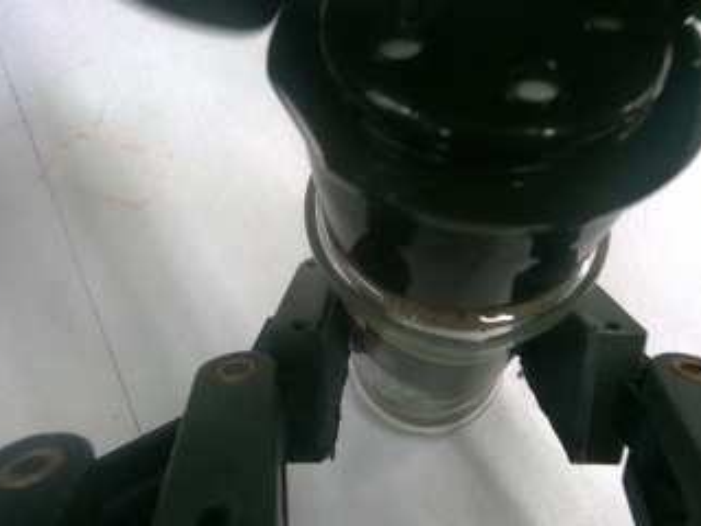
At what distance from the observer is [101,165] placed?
0.577 feet

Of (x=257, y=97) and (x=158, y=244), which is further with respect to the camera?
(x=257, y=97)

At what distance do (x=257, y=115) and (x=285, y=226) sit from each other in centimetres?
5.2

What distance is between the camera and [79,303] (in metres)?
0.150

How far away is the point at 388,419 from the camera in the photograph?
121mm

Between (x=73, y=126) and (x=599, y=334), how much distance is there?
19.3cm

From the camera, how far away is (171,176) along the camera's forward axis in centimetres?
17.1

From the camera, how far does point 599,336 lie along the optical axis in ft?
0.219

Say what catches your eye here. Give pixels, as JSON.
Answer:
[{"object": "small glass spice jar", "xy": [426, 380]}]

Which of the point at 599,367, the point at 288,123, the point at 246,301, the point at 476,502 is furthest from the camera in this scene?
the point at 288,123

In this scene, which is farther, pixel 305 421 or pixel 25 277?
pixel 25 277

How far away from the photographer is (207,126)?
182 mm

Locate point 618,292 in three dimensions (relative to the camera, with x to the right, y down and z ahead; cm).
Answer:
(8.2, 0.9, 13.8)

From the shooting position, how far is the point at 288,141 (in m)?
0.176

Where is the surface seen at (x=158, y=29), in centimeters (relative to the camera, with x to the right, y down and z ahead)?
(-8.1, -10.0, 21.0)

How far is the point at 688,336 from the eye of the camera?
130 mm

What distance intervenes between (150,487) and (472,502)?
8.4cm
